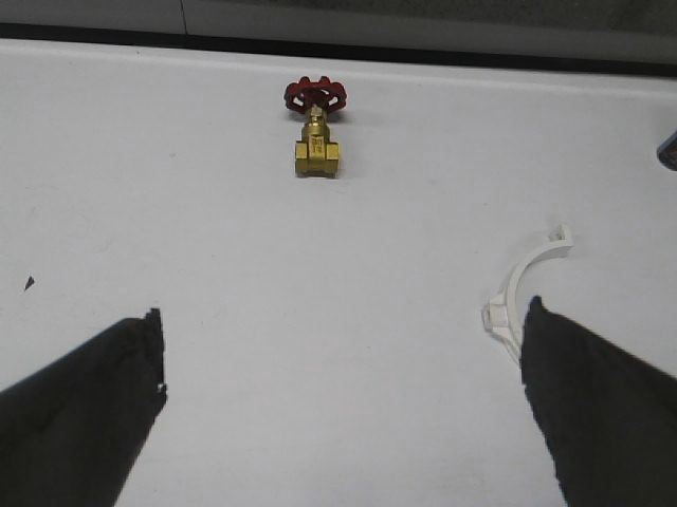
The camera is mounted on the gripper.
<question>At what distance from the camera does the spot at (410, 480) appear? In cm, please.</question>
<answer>32.3 centimetres</answer>
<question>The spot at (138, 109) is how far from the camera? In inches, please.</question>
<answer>17.3 inches</answer>
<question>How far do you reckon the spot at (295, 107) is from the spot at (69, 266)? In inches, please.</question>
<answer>8.5 inches</answer>
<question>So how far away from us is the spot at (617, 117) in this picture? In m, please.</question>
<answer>0.498 metres</answer>
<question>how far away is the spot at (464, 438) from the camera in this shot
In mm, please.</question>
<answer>339 millimetres</answer>
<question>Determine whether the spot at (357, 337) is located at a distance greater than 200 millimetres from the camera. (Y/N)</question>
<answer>Y</answer>
